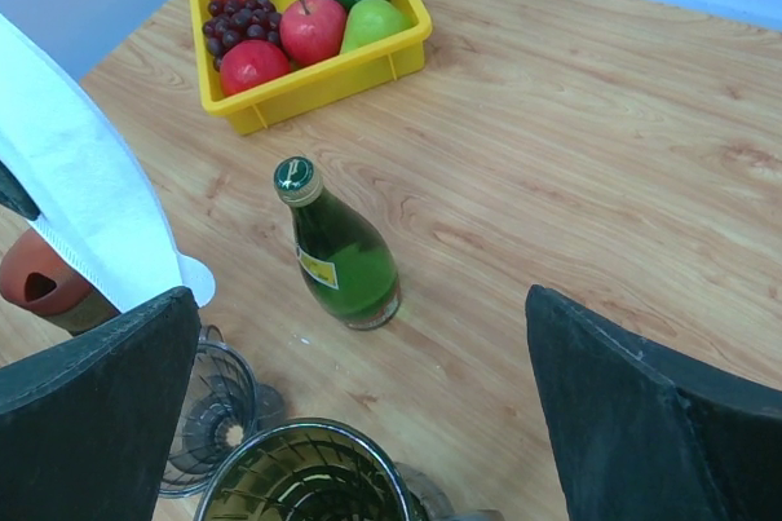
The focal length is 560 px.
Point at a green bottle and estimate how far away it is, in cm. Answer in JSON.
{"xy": [347, 263], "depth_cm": 37.7}
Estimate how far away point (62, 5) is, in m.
0.737
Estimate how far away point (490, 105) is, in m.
0.557
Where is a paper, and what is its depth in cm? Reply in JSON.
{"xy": [0, 84], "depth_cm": 14.0}
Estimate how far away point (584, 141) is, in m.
0.509
